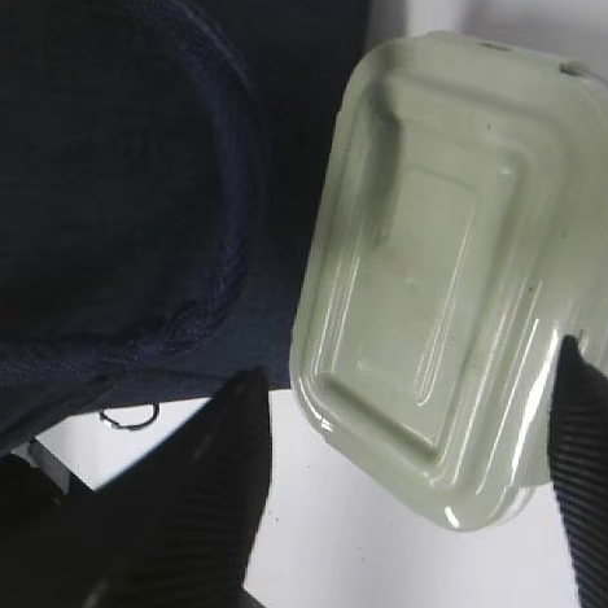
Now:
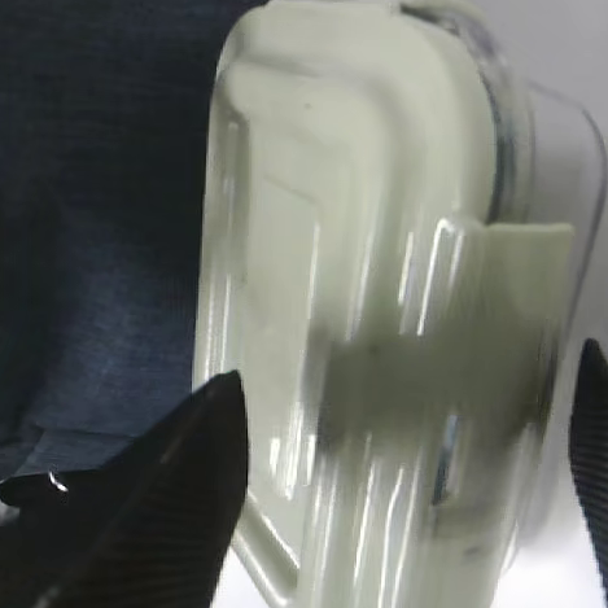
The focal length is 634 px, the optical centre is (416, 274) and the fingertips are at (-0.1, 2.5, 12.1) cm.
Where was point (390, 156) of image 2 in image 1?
[561, 168]
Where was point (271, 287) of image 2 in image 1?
[413, 249]
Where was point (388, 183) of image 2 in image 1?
[556, 185]
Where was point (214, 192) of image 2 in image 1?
[350, 172]
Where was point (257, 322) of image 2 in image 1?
[395, 273]
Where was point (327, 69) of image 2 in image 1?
[502, 102]
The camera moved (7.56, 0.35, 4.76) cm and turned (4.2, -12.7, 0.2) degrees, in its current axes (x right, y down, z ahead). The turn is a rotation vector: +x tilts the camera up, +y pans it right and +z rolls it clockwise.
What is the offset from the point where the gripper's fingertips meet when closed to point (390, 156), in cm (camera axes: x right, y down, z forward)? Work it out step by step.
Match in image 1: (561, 168)
Lens distortion: small
Corrected for the turn = (561, 168) rotated by (-4.2, 12.7, -0.2) degrees = (717, 208)
Parallax in x = 717 - 390 = 327 px
Pixels from centre = 717 - 416 = 301 px
Depth = (focal length * move right - pixels from centre * move ahead) / parallax = (634 * 7.56 - 301 * 4.76) / 327 = (4793.04 - 1432.76) / 327 = 3360.28 / 327 = 10.3 cm
Right of the camera = (x - centre x) * depth / focal length = (390 - 416) * 10.3 / 634 = -0.4 cm
Down from the camera = (y - centre y) * depth / focal length = (156 - 274) * 10.3 / 634 = -1.9 cm
Offset = (right, down, depth) - fingertips = (-0.4, -1.9, 10.3) - (-0.1, 2.5, 12.1) = (-0.3, -4.4, -1.8) cm
Between the fingers? no
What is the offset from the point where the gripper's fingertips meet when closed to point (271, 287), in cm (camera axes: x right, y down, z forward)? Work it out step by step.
Match in image 1: (413, 249)
Lens distortion: small
Corrected for the turn = (413, 249) rotated by (-4.2, 12.7, -0.2) degrees = (556, 295)
Parallax in x = 556 - 271 = 285 px
Pixels from centre = 556 - 416 = 140 px
Depth = (focal length * move right - pixels from centre * move ahead) / parallax = (634 * 7.56 - 140 * 4.76) / 285 = (4793.04 - 666.4) / 285 = 4126.64 / 285 = 14.5 cm
Right of the camera = (x - centre x) * depth / focal length = (271 - 416) * 14.5 / 634 = -3.3 cm
Down from the camera = (y - centre y) * depth / focal length = (287 - 274) * 14.5 / 634 = 0.3 cm
Offset = (right, down, depth) - fingertips = (-3.3, 0.3, 14.5) - (-0.1, 2.5, 12.1) = (-3.2, -2.2, 2.4) cm
Between the fingers? no
